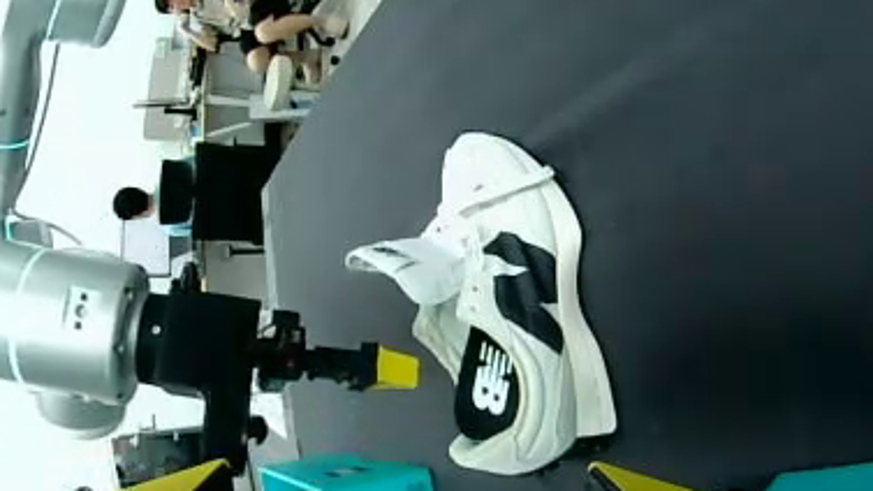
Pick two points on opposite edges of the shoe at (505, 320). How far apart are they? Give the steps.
Real size ≈ 21.3 cm
Endpoints: (443, 204), (572, 445)
Size in pixels = √((572 - 443)² + (445 - 204)²) = 273 px
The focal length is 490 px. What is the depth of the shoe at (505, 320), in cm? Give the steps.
Depth = focal length × real size / size in pixels = 490 × 21.3 / 273 = 38.2 cm
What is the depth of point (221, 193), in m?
2.065
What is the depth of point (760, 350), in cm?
24.4
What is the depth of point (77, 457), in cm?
249.1
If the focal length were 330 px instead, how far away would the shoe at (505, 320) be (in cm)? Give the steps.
Depth = focal length × real size / size in pixels = 330 × 21.3 / 273 = 25.7 cm
